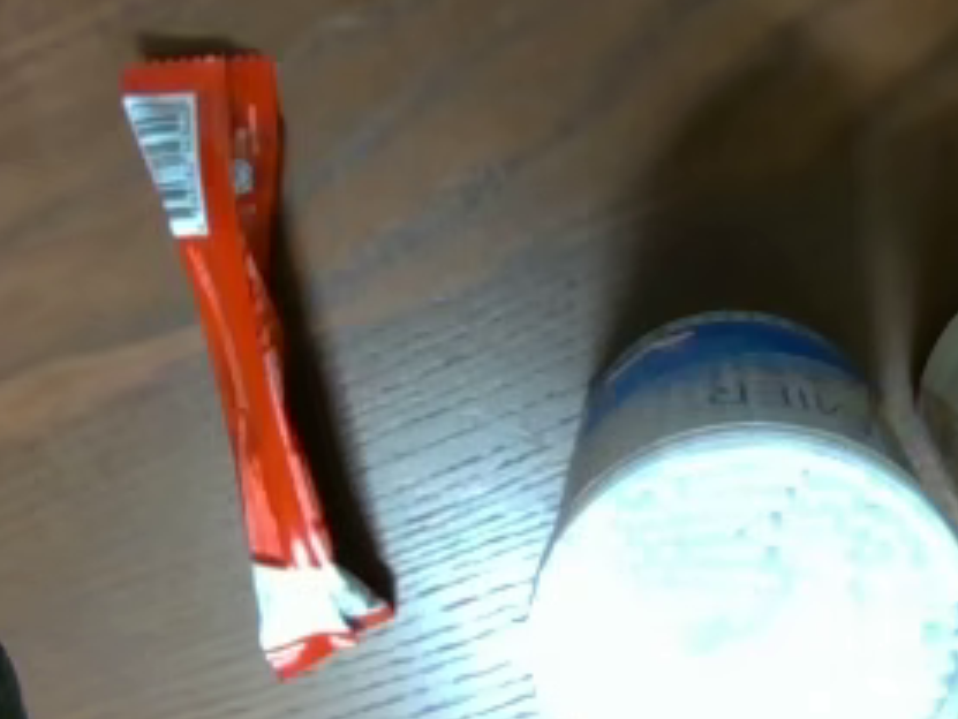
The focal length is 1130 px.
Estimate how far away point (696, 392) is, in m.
0.21
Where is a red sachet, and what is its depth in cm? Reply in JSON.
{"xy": [198, 98], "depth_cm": 24.8}
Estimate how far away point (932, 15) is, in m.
0.24
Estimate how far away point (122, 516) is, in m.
0.29
